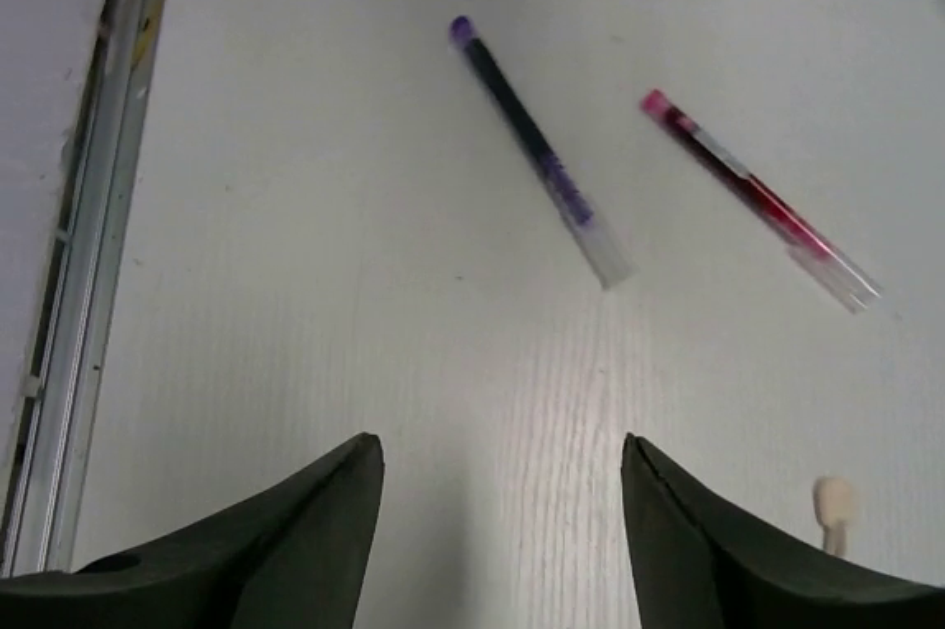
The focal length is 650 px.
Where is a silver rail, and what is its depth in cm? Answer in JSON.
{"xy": [83, 272], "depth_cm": 25.1}
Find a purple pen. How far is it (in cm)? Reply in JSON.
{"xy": [535, 140], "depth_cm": 28.7}
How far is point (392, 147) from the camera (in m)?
0.28
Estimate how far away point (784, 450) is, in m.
0.28
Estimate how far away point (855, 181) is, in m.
0.31
